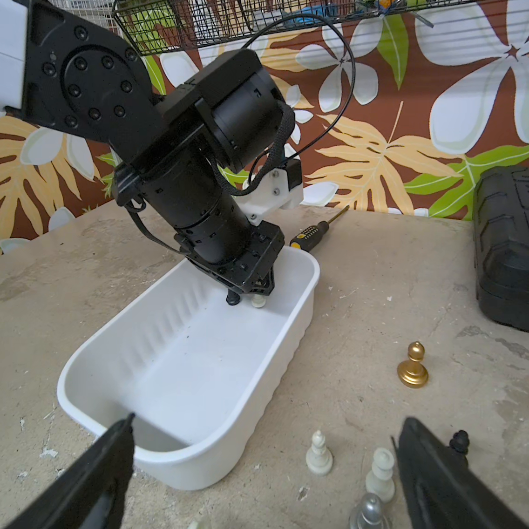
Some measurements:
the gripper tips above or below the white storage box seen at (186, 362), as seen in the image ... Below
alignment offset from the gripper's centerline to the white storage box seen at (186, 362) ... Left by 8cm / down by 15cm
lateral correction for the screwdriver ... Right
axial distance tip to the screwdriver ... 38cm
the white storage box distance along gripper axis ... 19cm
